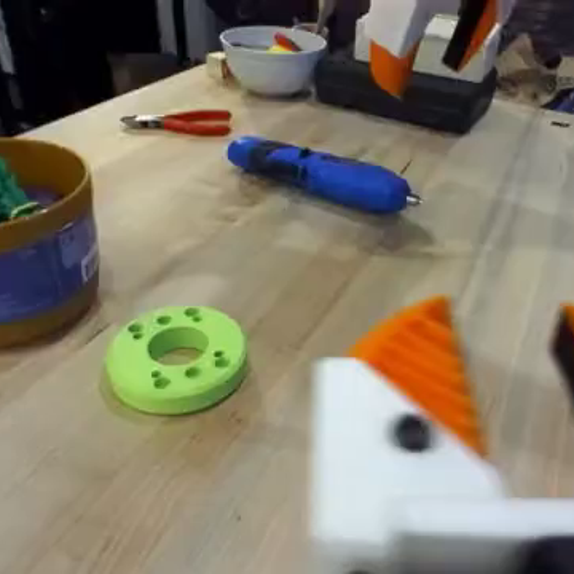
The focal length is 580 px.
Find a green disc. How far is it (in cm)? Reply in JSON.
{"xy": [168, 389], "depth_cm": 35.0}
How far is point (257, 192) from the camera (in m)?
0.61
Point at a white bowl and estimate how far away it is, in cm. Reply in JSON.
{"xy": [270, 72], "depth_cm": 80.3}
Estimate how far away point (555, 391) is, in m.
0.41
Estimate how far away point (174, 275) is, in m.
0.48
